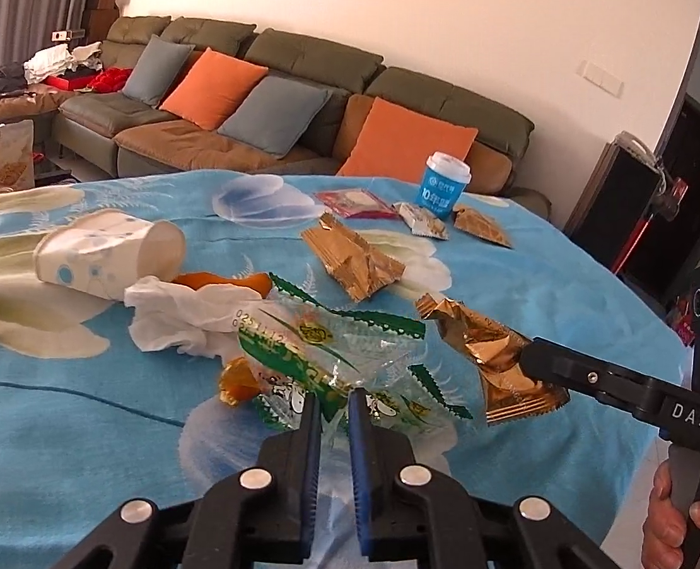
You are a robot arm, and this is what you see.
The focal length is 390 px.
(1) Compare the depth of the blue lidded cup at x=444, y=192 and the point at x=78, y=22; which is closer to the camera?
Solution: the blue lidded cup at x=444, y=192
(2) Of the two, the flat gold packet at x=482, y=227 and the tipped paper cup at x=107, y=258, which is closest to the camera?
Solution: the tipped paper cup
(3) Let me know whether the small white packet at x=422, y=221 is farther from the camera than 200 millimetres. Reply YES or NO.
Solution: YES
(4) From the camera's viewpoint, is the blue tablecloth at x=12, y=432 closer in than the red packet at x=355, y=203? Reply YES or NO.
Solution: YES
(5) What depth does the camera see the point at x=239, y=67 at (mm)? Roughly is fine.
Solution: 1550 millimetres
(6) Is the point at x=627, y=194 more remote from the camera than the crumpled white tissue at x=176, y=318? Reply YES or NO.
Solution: YES
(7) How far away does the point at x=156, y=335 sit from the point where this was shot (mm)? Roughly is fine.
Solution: 187 millimetres
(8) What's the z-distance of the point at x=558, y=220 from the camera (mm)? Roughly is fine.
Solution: 1601 millimetres
